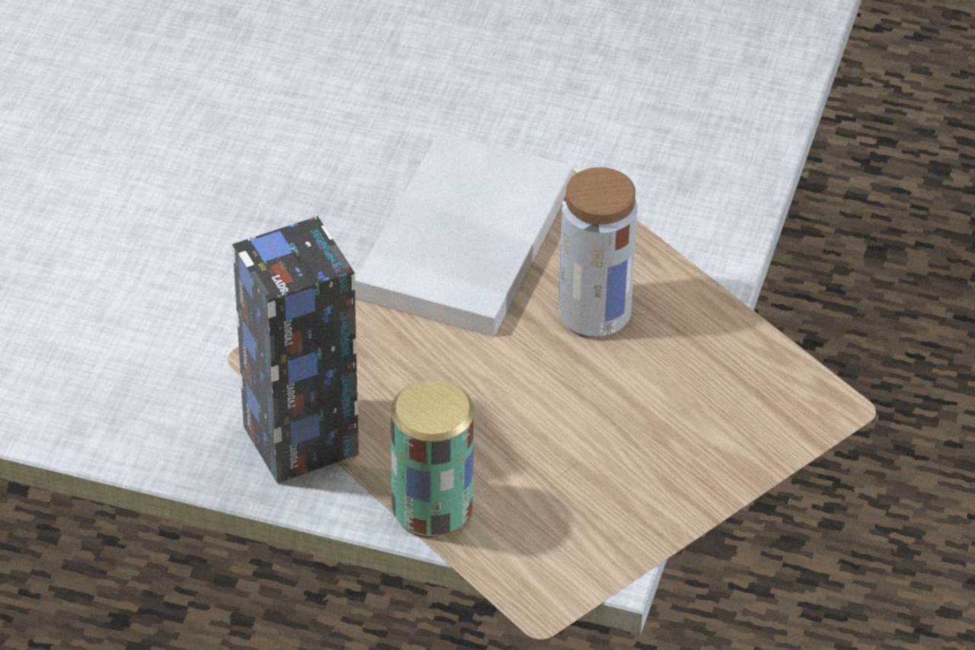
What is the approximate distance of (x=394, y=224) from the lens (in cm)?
283.2

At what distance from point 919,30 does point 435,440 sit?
83.45 inches

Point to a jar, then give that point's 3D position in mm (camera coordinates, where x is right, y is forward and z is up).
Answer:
[597, 251], at (92, 2692, 61)

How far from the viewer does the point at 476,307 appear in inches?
108.76

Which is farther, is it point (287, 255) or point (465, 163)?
point (465, 163)

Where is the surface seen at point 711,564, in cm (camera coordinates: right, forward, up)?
(26.3, 380.3, -28.2)

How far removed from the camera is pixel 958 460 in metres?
3.92

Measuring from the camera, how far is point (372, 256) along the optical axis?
280.4 centimetres

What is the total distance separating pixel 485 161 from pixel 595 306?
22.1 centimetres

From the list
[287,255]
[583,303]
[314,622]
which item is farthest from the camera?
[314,622]

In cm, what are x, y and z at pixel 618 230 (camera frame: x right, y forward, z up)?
(10.9, 267.9, 7.9)

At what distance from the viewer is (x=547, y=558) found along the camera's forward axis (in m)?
2.60

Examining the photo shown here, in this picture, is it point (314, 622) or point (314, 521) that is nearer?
point (314, 521)

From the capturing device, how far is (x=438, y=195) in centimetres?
285.9

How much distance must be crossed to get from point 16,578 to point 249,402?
1204 millimetres

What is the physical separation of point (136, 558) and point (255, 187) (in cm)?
100.5

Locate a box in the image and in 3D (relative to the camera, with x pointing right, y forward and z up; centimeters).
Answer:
(464, 233), at (-2.0, 282.6, 8.0)

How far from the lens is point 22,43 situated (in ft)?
9.95

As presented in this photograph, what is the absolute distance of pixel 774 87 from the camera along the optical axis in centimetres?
300.2
